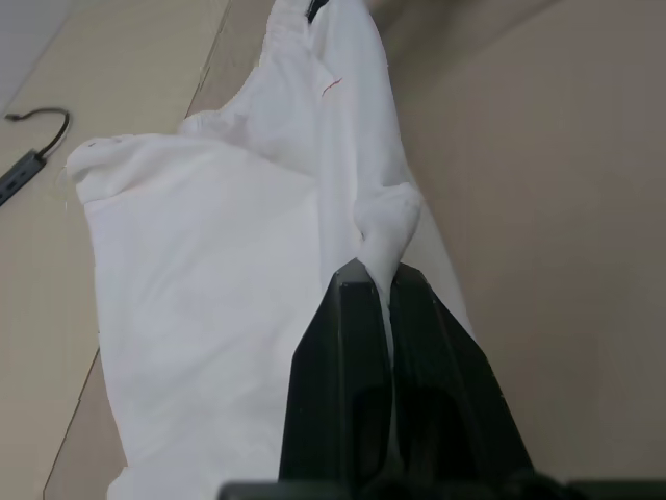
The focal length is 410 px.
Which lies at the greater depth: the spot at pixel (124, 64) or the spot at pixel (16, 168)?
Answer:
The spot at pixel (124, 64)
Which lies at the greater depth: the spot at pixel (126, 398) or the spot at pixel (200, 167)?
Answer:
The spot at pixel (200, 167)
Which lies at the greater depth: the spot at pixel (423, 288) or the spot at pixel (124, 378)?
Answer:
The spot at pixel (124, 378)
how far between the spot at pixel (16, 168) and the spot at pixel (423, 288)
[millimetres]
Answer:
495mm
Quick sanity check: the spot at pixel (123, 180) more than 100mm out from the camera? Answer yes or no.
Answer:
Yes
Length of the straight line joining the spot at pixel (124, 378) and the spot at pixel (123, 180) in millimetres?
Answer:
132mm
